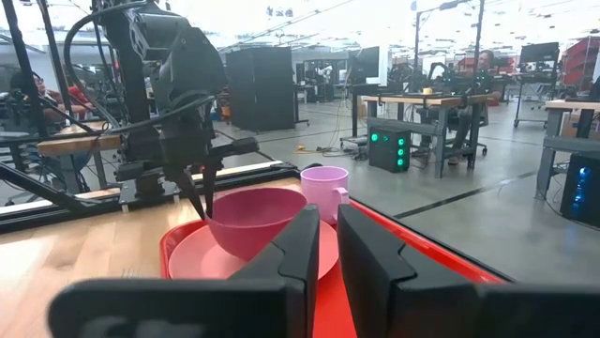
Q1. Would nudging the camera rightward bring the plate at pixel [201, 261] closer to the middle of the view?
A1. no

Q2. Which side of centre would the plate at pixel [201, 261] appear on in a copy of this photo wrongly mirrored left-to-right twice, left or right?
A2. left

